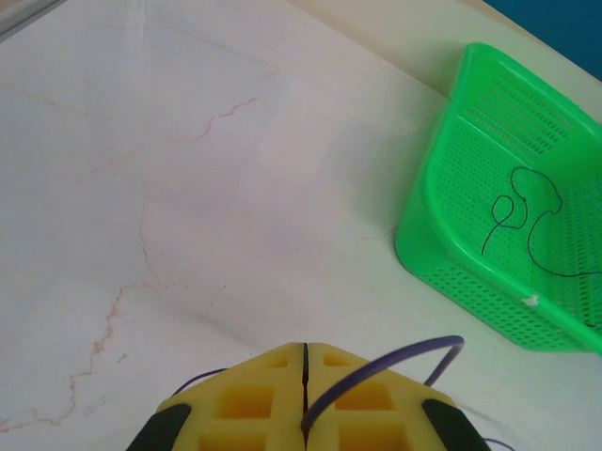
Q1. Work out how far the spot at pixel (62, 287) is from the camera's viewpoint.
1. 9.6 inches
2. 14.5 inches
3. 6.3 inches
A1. 1

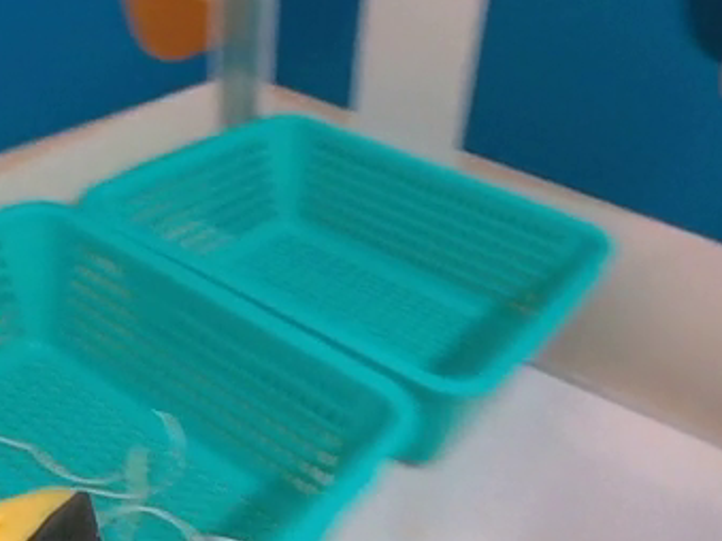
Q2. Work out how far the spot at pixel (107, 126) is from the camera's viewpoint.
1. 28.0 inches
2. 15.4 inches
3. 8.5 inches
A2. 1

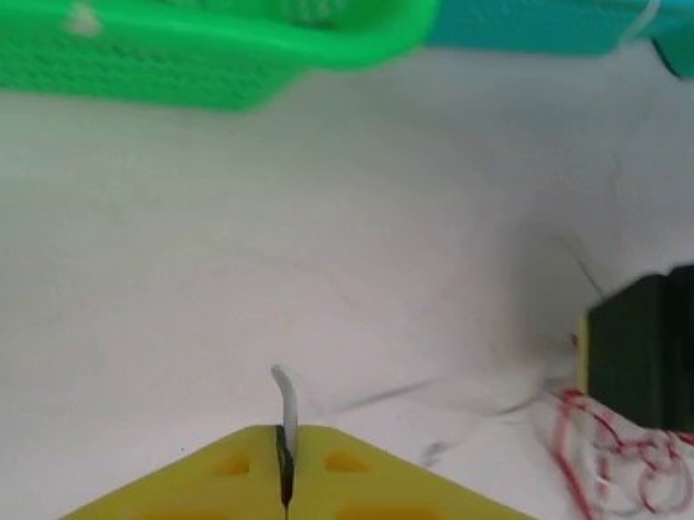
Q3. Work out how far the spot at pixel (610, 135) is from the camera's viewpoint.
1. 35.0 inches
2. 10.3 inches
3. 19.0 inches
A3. 3

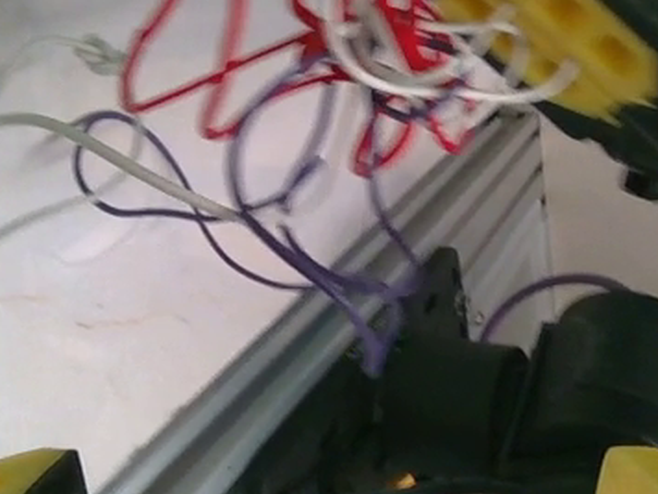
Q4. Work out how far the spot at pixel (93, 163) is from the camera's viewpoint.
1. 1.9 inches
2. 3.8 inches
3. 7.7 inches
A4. 3

